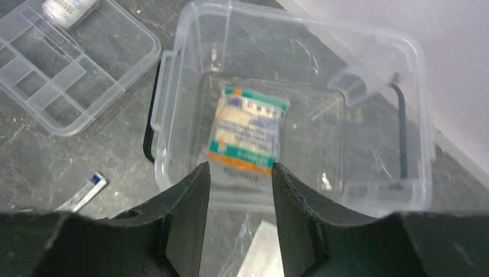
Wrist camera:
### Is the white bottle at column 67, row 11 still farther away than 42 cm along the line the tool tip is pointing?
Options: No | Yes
No

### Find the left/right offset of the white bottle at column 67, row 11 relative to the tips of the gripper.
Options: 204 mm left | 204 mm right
204 mm left

